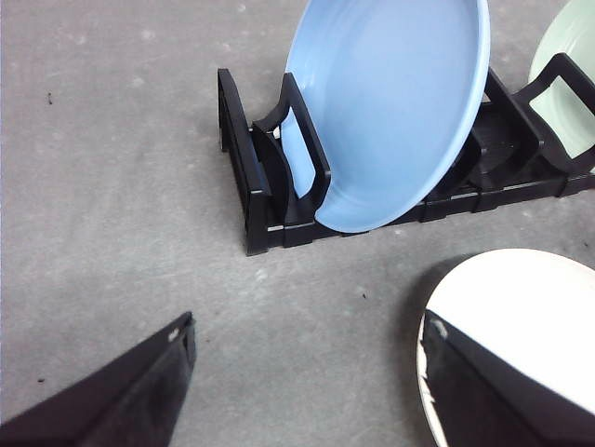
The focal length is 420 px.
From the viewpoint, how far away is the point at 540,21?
577 mm

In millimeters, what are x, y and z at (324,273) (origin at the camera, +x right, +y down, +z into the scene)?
(12, 39, 330)

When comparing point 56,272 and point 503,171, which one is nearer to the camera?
point 56,272

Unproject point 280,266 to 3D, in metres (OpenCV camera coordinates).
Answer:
(-0.023, 0.034, 0.328)

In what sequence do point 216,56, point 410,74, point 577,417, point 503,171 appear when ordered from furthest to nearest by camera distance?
point 216,56 > point 503,171 > point 410,74 > point 577,417

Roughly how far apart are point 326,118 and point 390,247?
0.12 m

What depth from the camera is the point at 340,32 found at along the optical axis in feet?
1.12

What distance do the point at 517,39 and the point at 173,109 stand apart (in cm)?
44.0

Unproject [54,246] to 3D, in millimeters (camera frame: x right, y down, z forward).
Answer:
(-186, 17, 309)

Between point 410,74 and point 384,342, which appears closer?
point 410,74

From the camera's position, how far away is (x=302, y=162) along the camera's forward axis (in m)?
0.35

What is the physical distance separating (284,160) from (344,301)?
0.12 meters

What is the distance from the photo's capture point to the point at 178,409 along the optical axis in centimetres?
11.0

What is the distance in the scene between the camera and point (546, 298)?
13.48 inches

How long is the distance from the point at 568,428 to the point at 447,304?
0.829ft

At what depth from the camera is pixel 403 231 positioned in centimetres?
36.3

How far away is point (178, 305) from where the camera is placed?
0.980ft

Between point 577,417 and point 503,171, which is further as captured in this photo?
point 503,171

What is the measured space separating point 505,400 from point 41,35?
51.7 centimetres

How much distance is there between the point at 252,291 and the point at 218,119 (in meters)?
0.18

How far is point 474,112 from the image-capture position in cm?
22.6

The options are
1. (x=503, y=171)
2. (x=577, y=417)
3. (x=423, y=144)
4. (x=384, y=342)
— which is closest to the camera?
(x=577, y=417)

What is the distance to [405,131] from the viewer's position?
0.28 m
